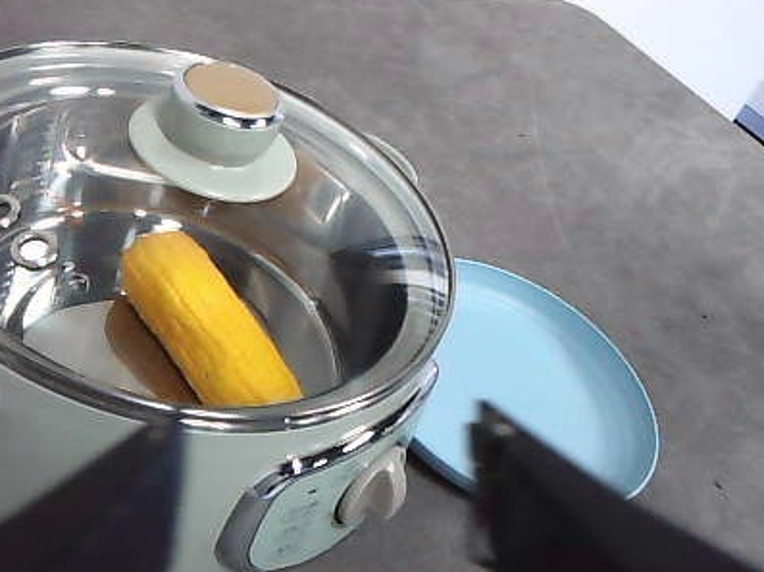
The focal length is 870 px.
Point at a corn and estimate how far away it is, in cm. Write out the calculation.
Pixel: (176, 287)
Endpoints: (169, 353), (241, 301)
Apparent size = sqrt((241 - 169)^2 + (353 - 301)^2) = 89 px
Physical size ≈ 4.1 cm
Depth = focal length * physical size / apparent size = 870 * 4.1 / 89 = 40.1 cm
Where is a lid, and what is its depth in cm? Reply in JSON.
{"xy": [22, 178], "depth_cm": 40.2}
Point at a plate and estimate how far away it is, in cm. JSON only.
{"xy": [518, 349], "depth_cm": 58.2}
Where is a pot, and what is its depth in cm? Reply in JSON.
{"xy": [10, 361], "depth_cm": 28.4}
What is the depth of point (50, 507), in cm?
9.7
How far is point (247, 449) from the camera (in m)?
0.30
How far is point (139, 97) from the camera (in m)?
0.43
